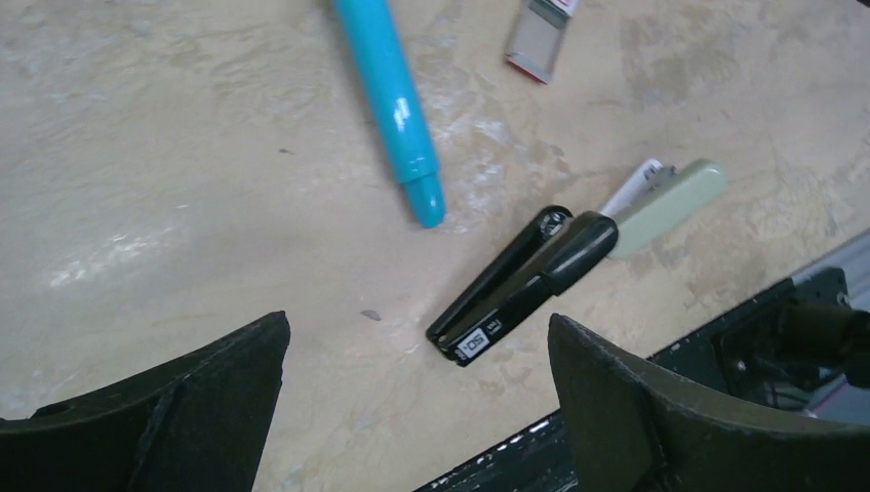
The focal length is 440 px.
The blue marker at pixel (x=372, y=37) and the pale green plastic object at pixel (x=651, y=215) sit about 235mm from each other.
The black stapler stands 73mm high.
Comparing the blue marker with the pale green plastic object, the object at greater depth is the pale green plastic object.
